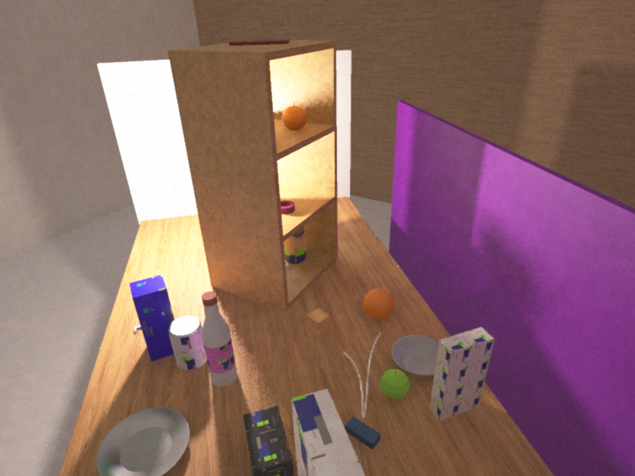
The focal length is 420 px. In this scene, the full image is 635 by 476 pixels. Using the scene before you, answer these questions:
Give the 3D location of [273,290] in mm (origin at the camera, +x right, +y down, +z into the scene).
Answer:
(-121, 145, 1159)

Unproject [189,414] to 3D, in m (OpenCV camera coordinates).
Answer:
(-0.270, 0.370, 0.885)

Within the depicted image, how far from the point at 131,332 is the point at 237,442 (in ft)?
1.55

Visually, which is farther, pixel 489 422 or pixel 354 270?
pixel 354 270

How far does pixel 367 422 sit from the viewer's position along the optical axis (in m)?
0.85

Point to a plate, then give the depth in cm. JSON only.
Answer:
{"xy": [143, 445], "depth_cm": 82.0}

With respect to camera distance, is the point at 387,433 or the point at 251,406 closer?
the point at 387,433

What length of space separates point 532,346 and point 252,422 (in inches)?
29.88

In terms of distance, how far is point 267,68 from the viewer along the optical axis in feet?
2.87

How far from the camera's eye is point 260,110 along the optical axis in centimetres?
91.8

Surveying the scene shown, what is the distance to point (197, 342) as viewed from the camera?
0.96 meters

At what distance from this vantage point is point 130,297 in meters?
1.25

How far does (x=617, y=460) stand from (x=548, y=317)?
31.6cm

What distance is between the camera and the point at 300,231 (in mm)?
1309

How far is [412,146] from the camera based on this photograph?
1655 millimetres

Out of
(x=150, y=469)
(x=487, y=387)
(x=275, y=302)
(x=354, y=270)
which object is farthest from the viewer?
(x=354, y=270)

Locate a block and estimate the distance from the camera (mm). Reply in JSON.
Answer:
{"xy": [363, 432], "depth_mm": 815}

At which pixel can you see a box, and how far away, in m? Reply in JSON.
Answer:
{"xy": [268, 445], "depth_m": 0.734}

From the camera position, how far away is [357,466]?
53.2 centimetres

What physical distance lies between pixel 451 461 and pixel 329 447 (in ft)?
1.14
